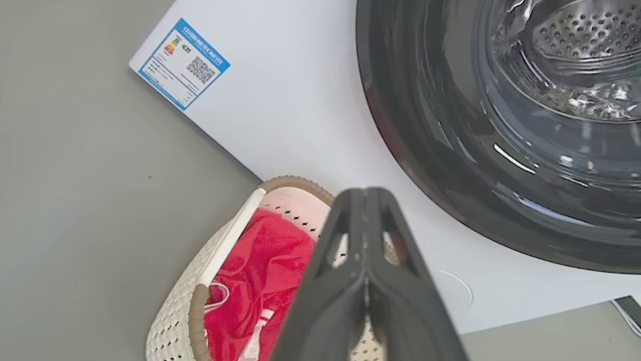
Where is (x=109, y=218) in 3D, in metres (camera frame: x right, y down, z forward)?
(-0.218, 0.038, 0.535)

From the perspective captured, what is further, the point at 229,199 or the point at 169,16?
the point at 229,199

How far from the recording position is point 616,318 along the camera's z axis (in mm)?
1200

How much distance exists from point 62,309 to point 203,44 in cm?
29.2

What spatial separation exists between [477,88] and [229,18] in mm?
261

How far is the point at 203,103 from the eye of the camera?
1.947 feet

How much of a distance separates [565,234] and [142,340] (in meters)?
0.449

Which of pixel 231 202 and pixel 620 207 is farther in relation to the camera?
pixel 231 202

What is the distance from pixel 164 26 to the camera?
1.746ft

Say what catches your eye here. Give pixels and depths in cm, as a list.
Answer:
- basket (186, 342): 41.5 cm

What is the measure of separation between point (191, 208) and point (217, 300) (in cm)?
14.3

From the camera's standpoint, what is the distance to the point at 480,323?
720mm

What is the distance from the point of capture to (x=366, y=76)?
18.02 inches

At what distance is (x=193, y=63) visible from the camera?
0.556 m

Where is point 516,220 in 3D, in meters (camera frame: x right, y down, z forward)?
(0.212, 0.044, 0.515)

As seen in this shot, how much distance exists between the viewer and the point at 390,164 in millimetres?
561

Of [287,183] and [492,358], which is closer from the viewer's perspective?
[287,183]

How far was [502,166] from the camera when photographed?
48.9 cm
